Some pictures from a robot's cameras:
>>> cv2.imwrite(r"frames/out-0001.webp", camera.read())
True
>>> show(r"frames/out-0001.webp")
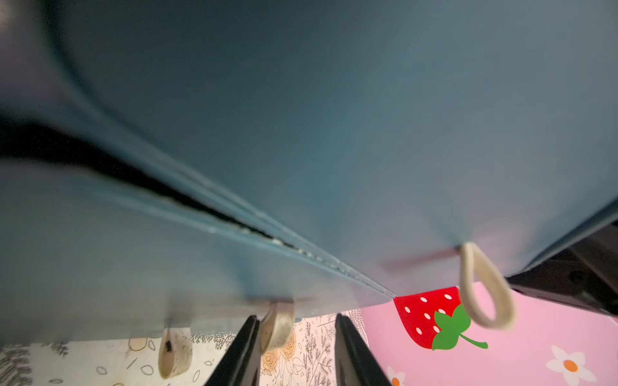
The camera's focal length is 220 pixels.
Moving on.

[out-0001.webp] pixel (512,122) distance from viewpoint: 3.6 centimeters
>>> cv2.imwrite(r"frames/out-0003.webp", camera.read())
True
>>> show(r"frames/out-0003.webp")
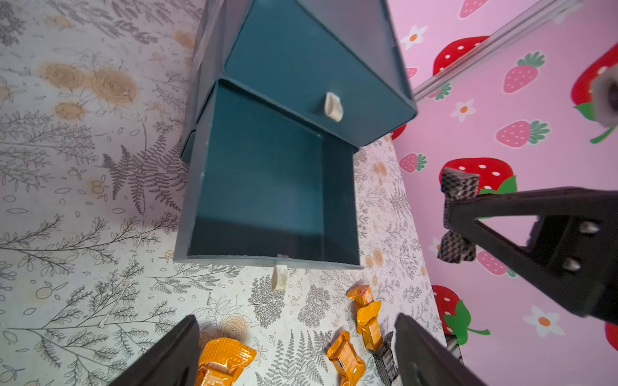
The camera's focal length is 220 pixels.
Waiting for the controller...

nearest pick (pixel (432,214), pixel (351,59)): Pixel (351,59)
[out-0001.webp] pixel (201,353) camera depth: 16.5 centimeters
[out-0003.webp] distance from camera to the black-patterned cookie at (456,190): 15.8 centimeters
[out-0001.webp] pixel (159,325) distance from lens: 11.4 centimeters
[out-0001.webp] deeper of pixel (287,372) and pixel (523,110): Pixel (287,372)
